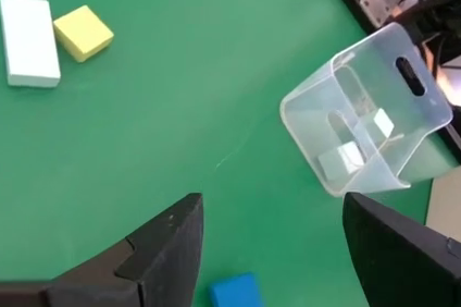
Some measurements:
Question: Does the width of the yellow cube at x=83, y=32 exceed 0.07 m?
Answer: No

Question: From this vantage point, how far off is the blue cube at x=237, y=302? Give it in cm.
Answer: 24.6 cm

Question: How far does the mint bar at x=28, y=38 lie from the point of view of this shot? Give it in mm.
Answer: 224 mm

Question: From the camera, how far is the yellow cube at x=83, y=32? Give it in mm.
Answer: 248 mm

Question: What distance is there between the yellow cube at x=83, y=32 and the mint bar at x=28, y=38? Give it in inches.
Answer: 1.4 in

